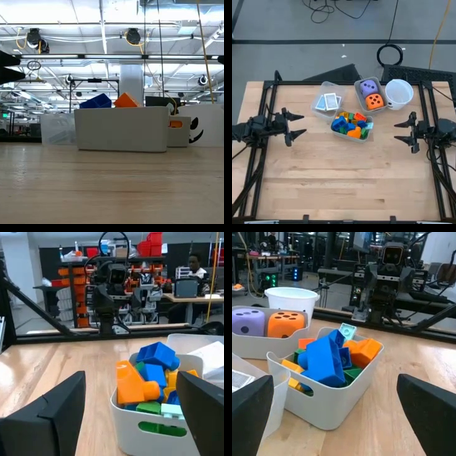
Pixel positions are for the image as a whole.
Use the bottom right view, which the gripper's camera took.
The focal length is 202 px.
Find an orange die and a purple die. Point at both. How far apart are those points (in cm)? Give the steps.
Orange die: pixel (285, 323), depth: about 45.0 cm
Purple die: pixel (246, 322), depth: about 44.8 cm
Gap across the image: about 8.7 cm
Depth gap = 45.0 - 44.8 = 0.2 cm
Total distance = sqrt(gap across the image^2 + depth gap^2) = sqrt(8.7^2 + 0.2^2) = 8.7 cm
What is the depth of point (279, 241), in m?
4.55
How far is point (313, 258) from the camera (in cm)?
469.7
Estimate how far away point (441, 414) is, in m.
0.07
